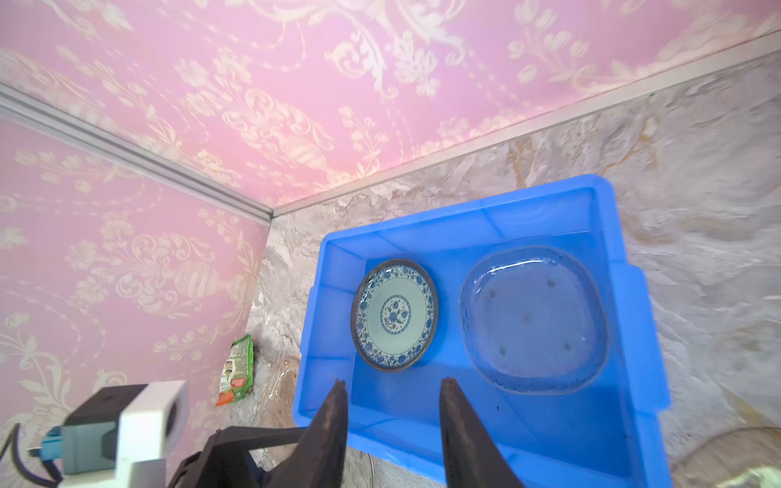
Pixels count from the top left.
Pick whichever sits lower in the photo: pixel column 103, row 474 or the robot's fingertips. Pixel column 103, row 474 is lower in the photo.
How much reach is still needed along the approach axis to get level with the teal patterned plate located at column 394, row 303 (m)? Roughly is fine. 0.27 metres.
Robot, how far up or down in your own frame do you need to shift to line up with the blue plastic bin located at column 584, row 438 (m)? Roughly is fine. Move 0.18 metres down.
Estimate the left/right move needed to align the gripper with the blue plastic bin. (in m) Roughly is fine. Best guess: 0.18 metres to the right.
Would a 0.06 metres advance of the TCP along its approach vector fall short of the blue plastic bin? Yes.
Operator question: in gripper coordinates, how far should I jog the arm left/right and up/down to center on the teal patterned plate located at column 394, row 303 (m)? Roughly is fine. You'd move 0.01 metres to the right and 0.18 metres down.
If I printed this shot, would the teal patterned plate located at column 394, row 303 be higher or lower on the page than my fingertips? The teal patterned plate located at column 394, row 303 is higher in the shot.
